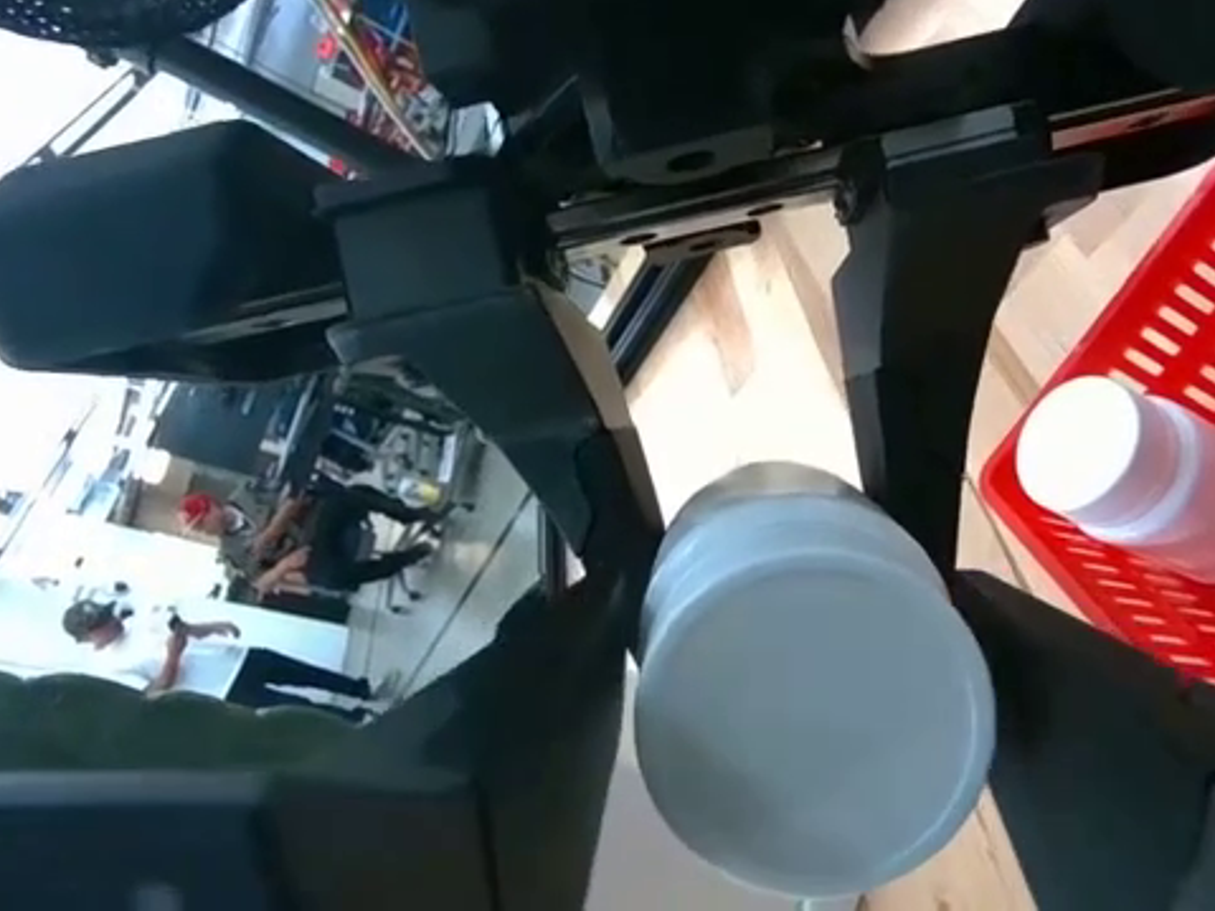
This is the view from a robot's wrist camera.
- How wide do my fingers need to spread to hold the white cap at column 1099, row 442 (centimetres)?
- 3.7 centimetres
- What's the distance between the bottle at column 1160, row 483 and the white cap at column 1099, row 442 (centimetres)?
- 1.7 centimetres
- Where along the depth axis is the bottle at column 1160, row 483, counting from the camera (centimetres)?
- 19.9 centimetres
